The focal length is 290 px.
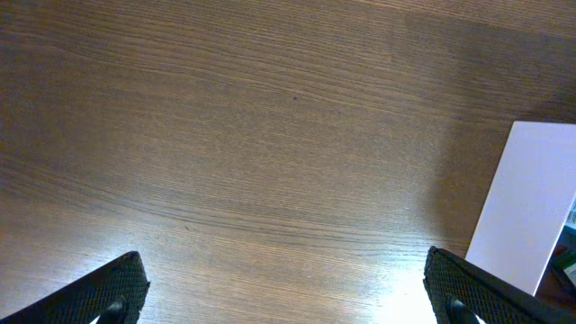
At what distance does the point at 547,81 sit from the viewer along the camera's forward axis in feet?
1.008

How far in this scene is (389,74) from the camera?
0.310 metres

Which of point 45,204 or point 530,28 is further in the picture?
point 45,204

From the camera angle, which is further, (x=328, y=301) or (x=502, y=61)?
(x=328, y=301)

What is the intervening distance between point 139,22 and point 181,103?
0.093 metres

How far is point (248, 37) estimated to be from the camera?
0.307 metres

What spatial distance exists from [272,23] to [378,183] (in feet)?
0.681

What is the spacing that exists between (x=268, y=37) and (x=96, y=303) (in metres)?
0.289

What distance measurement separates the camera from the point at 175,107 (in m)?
0.321

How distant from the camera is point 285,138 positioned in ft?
1.064

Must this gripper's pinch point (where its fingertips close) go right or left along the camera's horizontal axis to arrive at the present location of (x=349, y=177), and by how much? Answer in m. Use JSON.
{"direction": "right", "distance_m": 0.069}

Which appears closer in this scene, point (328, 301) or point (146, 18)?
point (146, 18)

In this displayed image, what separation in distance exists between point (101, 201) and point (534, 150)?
0.467 meters

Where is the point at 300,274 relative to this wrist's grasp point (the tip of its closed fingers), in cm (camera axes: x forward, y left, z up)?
(25.8, -1.4, -10.2)

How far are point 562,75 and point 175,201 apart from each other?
44.4 cm

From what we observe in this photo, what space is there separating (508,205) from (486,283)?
0.288 metres

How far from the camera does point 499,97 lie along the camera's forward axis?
1.022 ft

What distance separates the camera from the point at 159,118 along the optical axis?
323 millimetres

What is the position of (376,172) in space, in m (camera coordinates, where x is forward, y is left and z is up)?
(0.329, -0.098, -0.011)

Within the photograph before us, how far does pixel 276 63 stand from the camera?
31.1 cm

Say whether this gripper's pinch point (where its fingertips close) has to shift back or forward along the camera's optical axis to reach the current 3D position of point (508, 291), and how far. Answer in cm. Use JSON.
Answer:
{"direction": "back", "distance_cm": 3.0}

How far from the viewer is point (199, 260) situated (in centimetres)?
35.3

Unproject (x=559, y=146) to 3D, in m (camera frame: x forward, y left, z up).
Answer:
(0.253, -0.236, 0.014)

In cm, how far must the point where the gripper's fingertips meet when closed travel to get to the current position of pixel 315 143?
23.8

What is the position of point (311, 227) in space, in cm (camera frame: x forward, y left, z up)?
(34.2, -2.7, -7.6)
